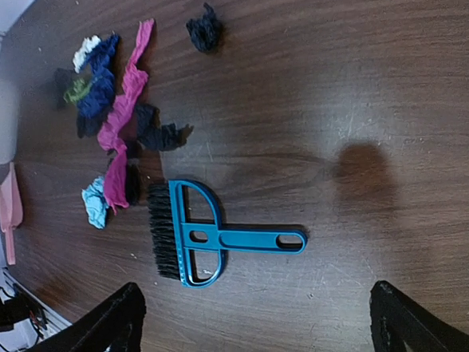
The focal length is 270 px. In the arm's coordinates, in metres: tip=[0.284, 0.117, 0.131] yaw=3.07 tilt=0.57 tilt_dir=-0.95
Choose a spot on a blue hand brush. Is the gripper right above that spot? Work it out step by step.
Blue hand brush: pixel (175, 242)
Going straight down, the gripper lands at: (315, 229)
Error right in the picture ≈ -0.134 m
Error up in the picture ≈ -0.023 m
Picture right, in the arm's axes = (cos(yaw), sin(yaw)) = (cos(3.07), sin(3.07)) = (-0.997, 0.072)
Picture up, in the arm's axes = (-sin(yaw), cos(yaw)) = (-0.072, -0.997)
Move = error right × picture right + error up × picture up = -0.134 × (-0.997, 0.072) + (-0.023) × (-0.072, -0.997) = (0.135, 0.013) m
Goal = tip + move = (0.284, 0.117) + (0.135, 0.013) = (0.419, 0.130) m
Distance to move = √(0.135² + 0.013²) = 0.136 m
Lined up (within 0.02 m)? 0.136 ≥ 0.02, so no
